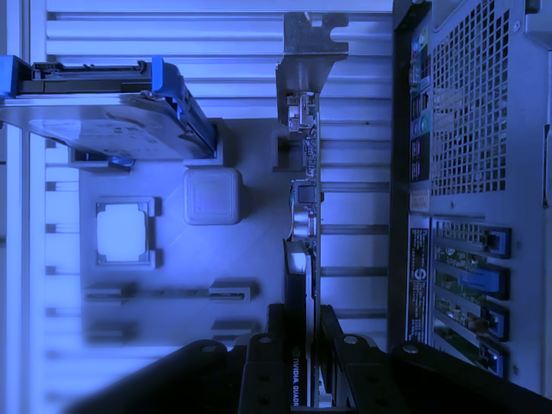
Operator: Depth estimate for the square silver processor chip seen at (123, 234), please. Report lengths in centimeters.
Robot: About 29.4 cm
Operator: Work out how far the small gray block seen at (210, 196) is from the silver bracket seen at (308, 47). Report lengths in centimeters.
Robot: About 8.3 cm
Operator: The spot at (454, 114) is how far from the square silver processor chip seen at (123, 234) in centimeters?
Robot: About 27.2 cm
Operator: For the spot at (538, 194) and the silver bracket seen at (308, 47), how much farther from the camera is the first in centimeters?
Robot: About 2.3 cm
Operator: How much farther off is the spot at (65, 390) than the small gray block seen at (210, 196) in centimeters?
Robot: About 14.8 cm
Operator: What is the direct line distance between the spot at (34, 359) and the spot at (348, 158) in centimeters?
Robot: About 34.9 cm
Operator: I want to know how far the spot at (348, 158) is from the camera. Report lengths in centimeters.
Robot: About 31.4 cm
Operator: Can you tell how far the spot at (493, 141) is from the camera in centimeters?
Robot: About 17.9 cm
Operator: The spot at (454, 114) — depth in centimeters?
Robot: About 22.2 cm
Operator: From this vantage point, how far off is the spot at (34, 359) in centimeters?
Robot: About 31.8 cm
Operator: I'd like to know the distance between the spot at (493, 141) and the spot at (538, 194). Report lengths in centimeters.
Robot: About 4.3 cm
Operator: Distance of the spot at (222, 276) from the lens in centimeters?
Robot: About 30.9 cm
